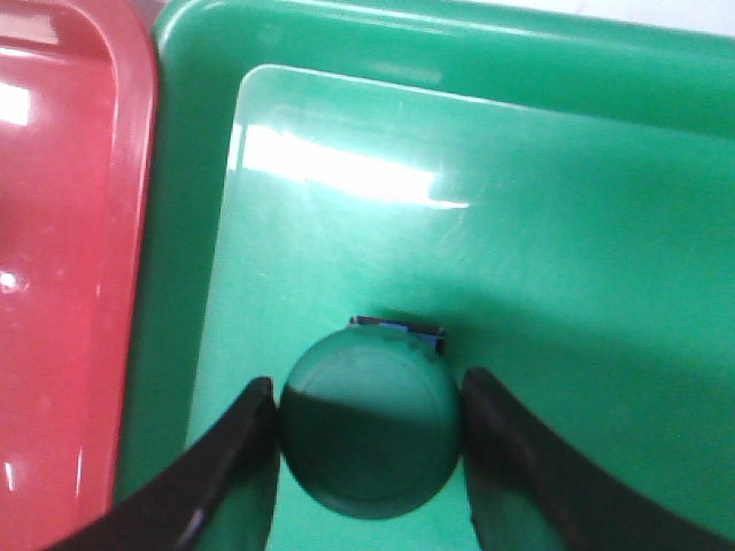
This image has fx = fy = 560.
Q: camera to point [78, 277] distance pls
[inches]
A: That's 8.4 in.
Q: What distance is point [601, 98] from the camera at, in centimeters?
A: It's about 15.8 cm away.
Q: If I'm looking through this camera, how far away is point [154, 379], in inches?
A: Roughly 7.6 in from the viewpoint.
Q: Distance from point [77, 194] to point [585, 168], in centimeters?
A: Best guess: 17.6 cm.
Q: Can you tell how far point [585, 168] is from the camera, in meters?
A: Somewhere near 0.172 m.
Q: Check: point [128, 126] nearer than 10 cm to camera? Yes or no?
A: no
